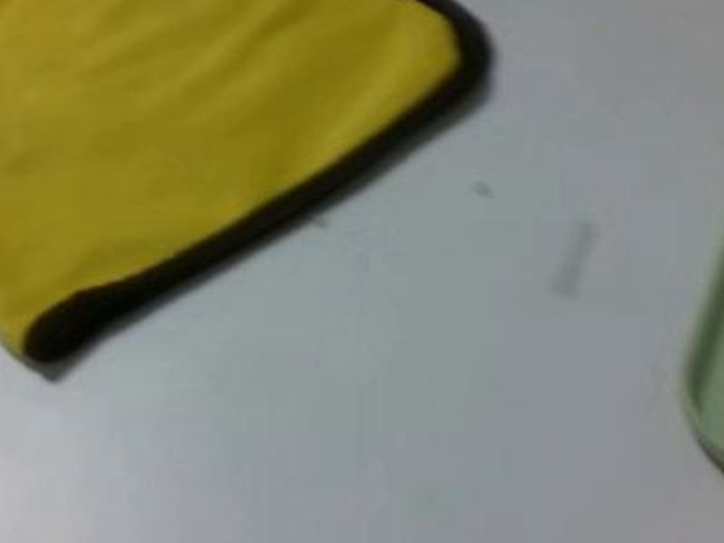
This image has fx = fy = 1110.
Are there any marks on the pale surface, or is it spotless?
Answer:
It has a few faint grey smudges and small dark specks.
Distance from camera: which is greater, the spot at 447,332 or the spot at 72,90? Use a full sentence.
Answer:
Between the spot at 72,90 and the spot at 447,332, the one that lies farther from the camera is the spot at 72,90.
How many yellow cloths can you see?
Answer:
There is one yellow cloth.
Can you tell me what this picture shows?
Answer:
A blurry view of a pale surface with a dark-edged yellow cloth at the upper left and part of a light green object at the right edge.
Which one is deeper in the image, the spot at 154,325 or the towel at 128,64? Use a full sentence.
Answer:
Of the towel at 128,64 and the spot at 154,325, the camera is farther from the towel at 128,64.
